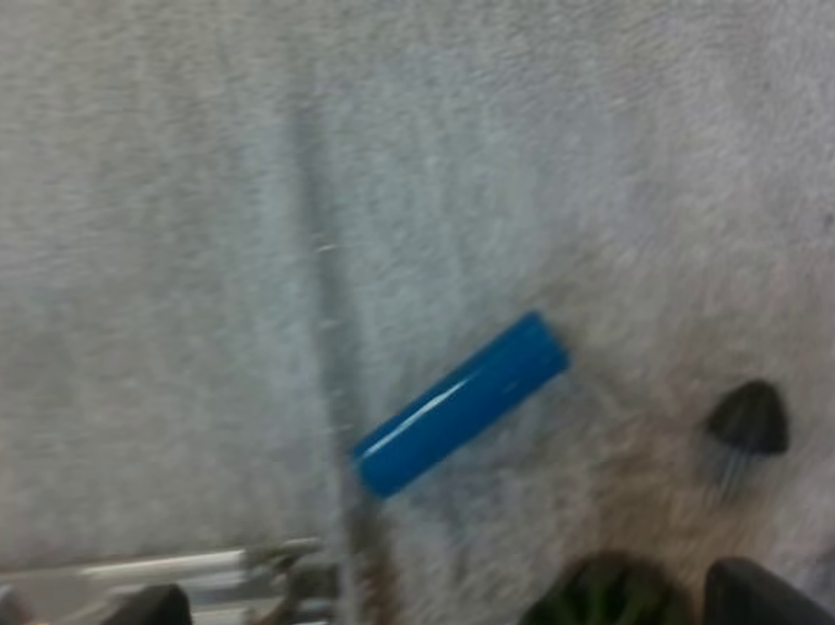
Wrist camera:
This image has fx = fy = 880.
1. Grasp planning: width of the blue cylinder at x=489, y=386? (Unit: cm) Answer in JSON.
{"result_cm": 1.7}
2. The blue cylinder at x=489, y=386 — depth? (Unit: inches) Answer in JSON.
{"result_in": 9.2}
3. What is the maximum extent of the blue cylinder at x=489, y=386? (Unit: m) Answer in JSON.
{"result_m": 0.066}
